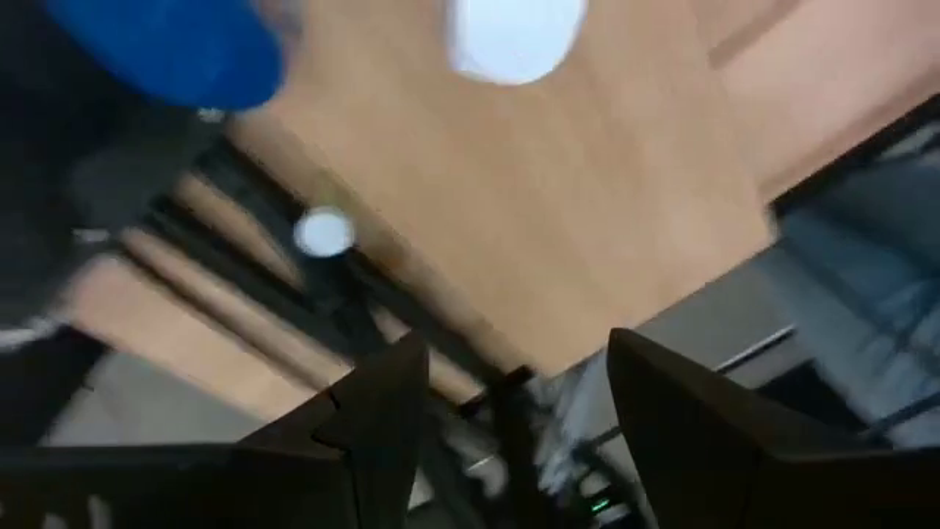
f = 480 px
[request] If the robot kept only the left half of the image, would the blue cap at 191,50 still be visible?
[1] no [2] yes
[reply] 2
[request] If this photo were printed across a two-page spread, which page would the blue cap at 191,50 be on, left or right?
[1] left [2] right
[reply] 1
